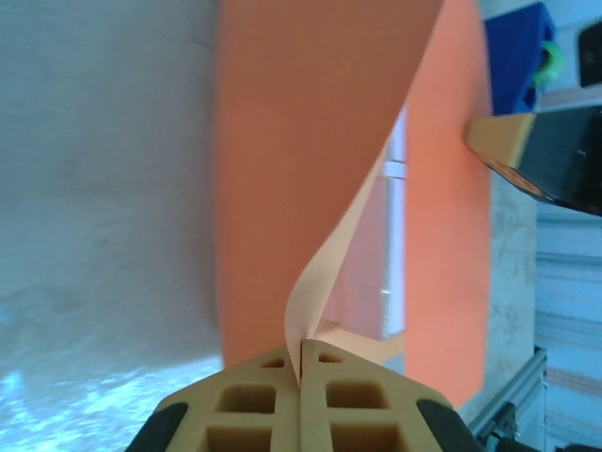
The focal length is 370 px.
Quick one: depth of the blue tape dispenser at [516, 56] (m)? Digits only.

0.392

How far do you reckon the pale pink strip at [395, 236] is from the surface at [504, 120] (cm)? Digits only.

12.1

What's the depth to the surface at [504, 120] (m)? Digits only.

0.241

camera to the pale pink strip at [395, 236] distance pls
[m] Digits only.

0.199

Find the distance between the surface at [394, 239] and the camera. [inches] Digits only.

7.8

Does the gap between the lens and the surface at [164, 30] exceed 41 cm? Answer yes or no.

no

